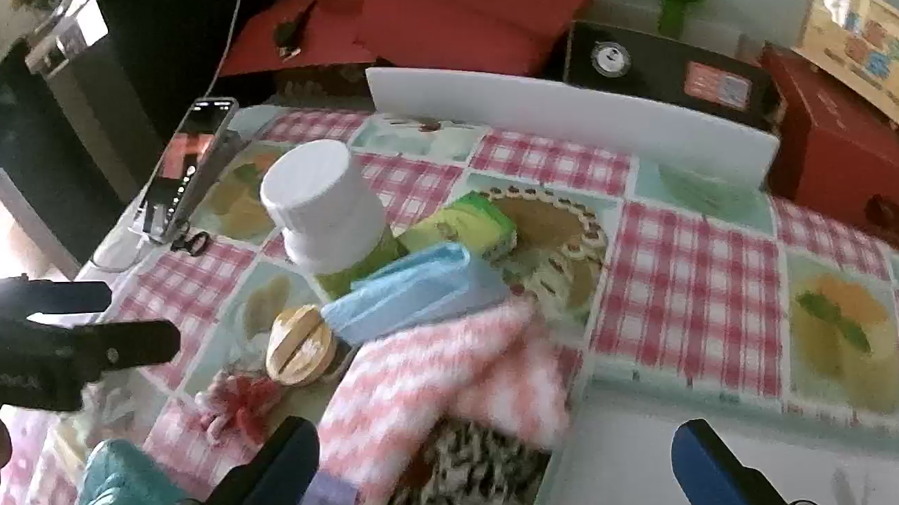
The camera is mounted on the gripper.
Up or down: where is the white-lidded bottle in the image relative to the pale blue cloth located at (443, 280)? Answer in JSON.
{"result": "up"}
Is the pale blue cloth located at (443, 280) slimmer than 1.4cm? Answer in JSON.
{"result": false}
